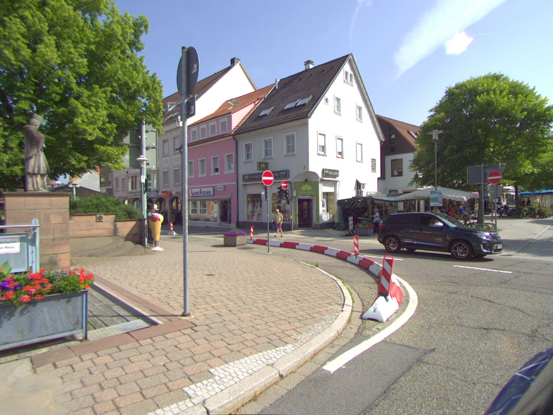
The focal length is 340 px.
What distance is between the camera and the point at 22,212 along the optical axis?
21.7ft

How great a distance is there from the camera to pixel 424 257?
12.0m

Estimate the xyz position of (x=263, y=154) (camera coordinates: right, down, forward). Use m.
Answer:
(-1.04, -3.99, 26.62)

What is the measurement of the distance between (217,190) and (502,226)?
2191 cm

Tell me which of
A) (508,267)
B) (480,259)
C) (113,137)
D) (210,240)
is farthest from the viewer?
(210,240)

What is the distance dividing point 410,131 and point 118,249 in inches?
1275

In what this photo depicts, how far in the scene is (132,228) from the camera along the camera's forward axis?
15172 millimetres

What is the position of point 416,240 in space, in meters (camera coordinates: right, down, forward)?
(5.18, 1.18, 13.28)

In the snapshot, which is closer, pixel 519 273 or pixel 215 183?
pixel 519 273

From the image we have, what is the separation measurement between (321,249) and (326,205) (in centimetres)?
1286

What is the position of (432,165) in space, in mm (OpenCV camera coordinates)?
(10160, -2637, 23326)

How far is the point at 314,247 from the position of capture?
1429cm

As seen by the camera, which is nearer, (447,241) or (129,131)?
(447,241)

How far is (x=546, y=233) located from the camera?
829 inches

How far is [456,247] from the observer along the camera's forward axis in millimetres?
12271

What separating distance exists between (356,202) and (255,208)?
7.96 metres

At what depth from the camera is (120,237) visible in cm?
1380

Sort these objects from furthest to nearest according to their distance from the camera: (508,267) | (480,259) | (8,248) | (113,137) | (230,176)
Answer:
(230,176), (113,137), (480,259), (508,267), (8,248)

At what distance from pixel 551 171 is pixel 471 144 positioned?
20.8m

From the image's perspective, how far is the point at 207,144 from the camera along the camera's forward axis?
31717mm

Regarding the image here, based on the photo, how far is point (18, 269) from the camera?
6241mm

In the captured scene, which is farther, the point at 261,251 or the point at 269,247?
the point at 269,247

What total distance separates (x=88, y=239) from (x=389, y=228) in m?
11.9
